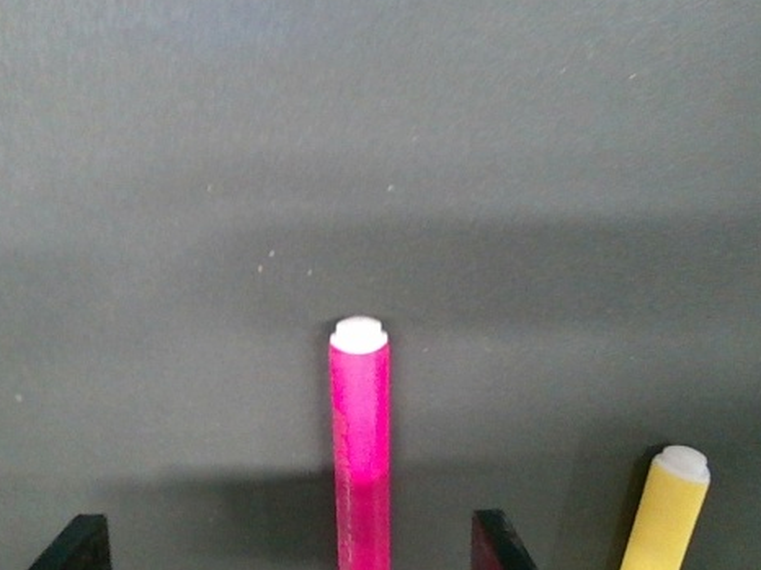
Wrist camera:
### Suppose the picture is drawn on a screen starting at its top row. Which shows up first, the pink marker at 358,348 or the yellow marker at 678,476?
1. the yellow marker 2. the pink marker
2

### If pixels are streamed from the bottom row upward, does the yellow marker at 678,476 arrive before the pink marker at 358,348?
1. yes 2. no
1

### To push the pink marker at 358,348 away from the yellow marker at 678,476, which side of the pink marker at 358,348 does my hand go on, left or right, from the camera's view?
1. right 2. left
1

### Which half of a non-mirrored copy of this photo contains the yellow marker at 678,476, left or right?
1. right 2. left
1

